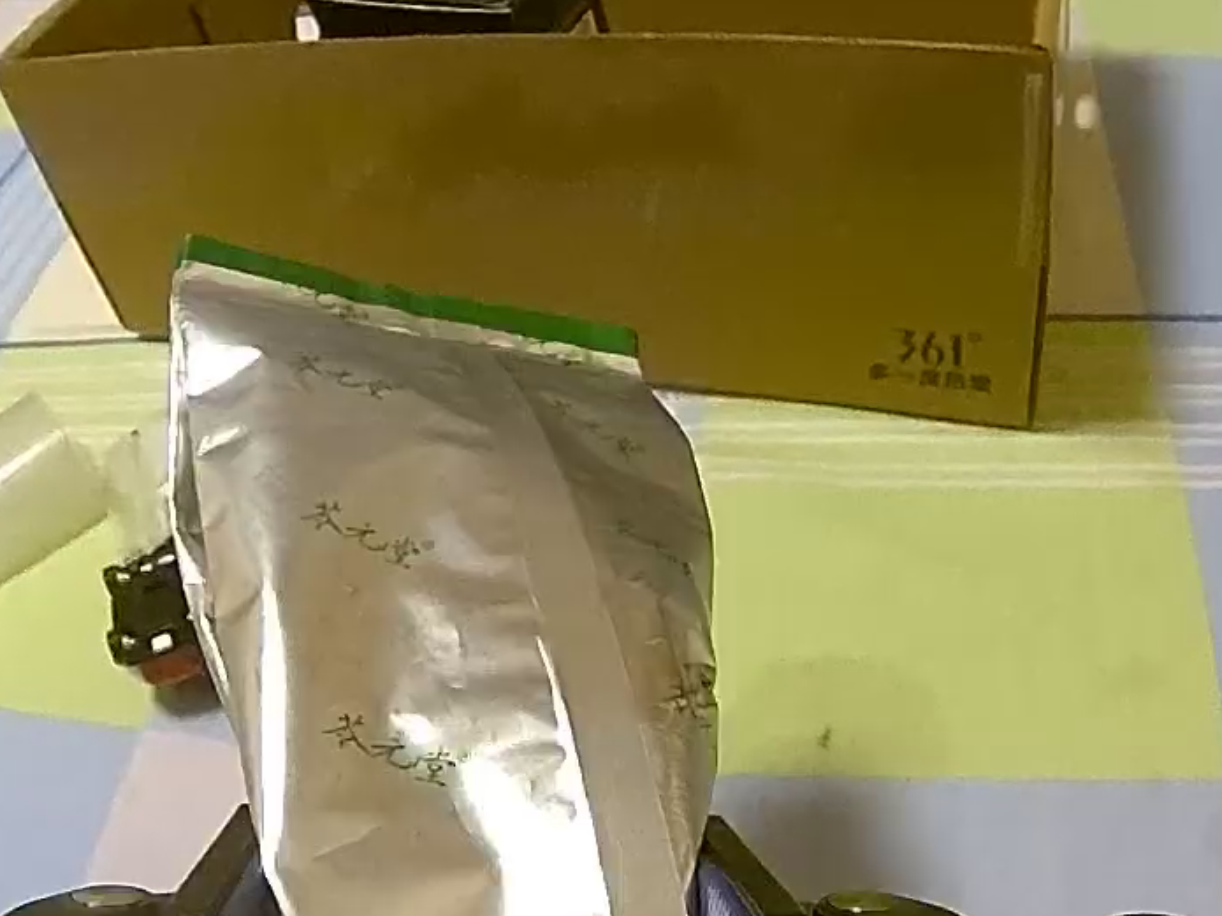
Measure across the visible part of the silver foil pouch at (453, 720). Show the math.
True size ~ 5.0 cm
Edges: (234, 728), (715, 712)
Apparent size = sqrt((715 - 234)**2 + (728 - 712)**2) = 481 px
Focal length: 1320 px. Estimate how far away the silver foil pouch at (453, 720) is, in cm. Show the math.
Distance = focal length * true size / apparent size = 1320 * 5.0 / 481 = 13.7 cm
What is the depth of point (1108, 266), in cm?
40.7
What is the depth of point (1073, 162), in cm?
44.8
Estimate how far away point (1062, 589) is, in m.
0.329
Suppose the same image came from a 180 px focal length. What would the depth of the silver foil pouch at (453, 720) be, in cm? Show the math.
Distance = focal length * true size / apparent size = 180 * 5.0 / 481 = 1.9 cm
